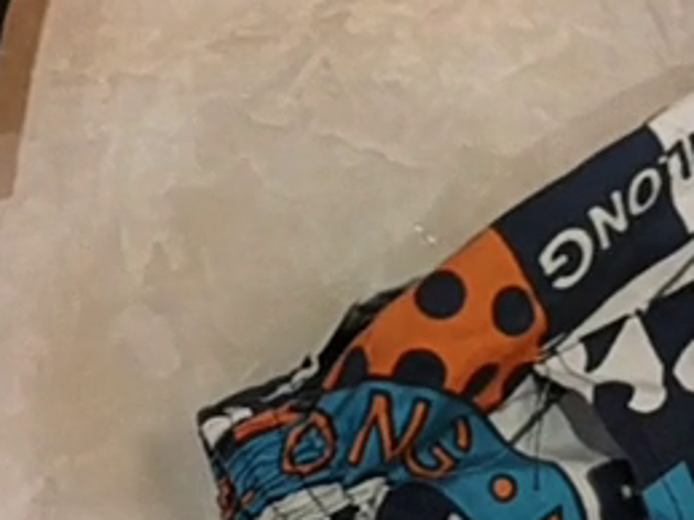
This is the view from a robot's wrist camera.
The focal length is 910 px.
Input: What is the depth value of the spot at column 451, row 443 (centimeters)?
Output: 23 centimeters
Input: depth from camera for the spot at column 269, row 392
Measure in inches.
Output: 10 inches
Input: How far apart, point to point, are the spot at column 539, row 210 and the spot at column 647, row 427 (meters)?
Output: 0.07 meters
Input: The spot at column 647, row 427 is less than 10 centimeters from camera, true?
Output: Nope
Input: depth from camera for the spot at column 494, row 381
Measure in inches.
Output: 9 inches
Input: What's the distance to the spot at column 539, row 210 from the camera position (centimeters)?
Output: 24 centimeters
